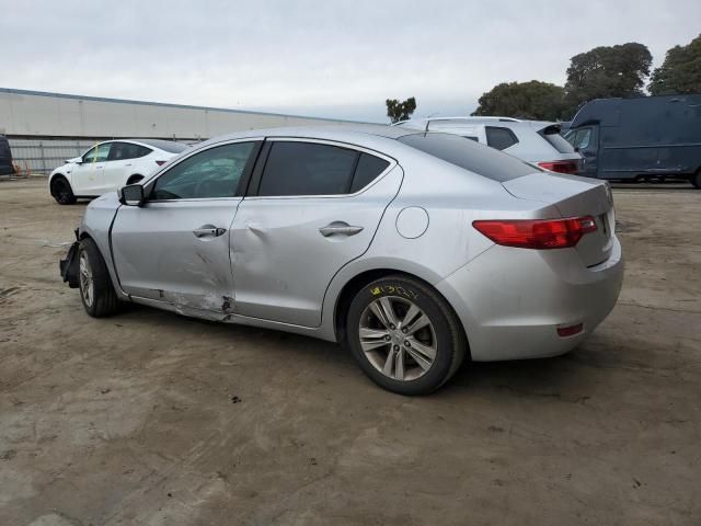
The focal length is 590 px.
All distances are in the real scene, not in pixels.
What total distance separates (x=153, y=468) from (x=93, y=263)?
8.40ft

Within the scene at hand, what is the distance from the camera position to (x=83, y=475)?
105 inches

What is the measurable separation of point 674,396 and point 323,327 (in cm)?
201

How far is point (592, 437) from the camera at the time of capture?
9.45ft

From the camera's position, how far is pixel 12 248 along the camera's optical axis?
26.8 feet

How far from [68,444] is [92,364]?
1075 mm

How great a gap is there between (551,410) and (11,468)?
2690mm

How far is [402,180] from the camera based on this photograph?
10.9ft

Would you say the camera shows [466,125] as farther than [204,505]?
Yes

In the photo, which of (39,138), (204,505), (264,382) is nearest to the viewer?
(204,505)

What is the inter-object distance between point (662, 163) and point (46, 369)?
1524 cm

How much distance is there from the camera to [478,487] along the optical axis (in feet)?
8.27

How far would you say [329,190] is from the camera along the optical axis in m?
3.56

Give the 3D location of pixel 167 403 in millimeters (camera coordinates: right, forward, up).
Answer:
(-1037, 3348, -795)

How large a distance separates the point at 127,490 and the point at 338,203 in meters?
1.83

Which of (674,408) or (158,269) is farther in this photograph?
(158,269)

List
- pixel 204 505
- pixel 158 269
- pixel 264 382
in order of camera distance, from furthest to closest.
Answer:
pixel 158 269, pixel 264 382, pixel 204 505

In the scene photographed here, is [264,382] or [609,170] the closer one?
[264,382]

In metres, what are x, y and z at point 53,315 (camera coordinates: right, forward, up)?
(-2.54, 5.06, -0.44)

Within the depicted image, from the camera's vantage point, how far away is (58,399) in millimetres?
3426

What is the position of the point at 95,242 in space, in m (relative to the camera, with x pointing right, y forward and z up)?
(-2.08, 4.84, 0.17)

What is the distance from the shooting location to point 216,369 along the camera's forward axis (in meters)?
3.81

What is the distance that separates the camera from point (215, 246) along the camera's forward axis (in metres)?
3.91
